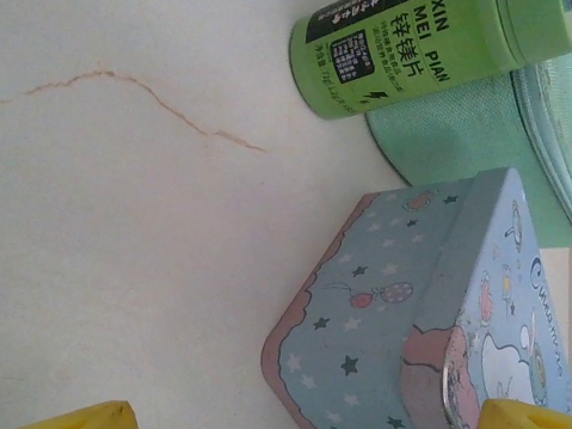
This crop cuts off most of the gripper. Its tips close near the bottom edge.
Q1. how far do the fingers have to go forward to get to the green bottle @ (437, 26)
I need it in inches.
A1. 4.6 inches

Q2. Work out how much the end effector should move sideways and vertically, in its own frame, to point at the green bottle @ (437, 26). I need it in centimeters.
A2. right by 4.7 centimeters; up by 7.2 centimeters

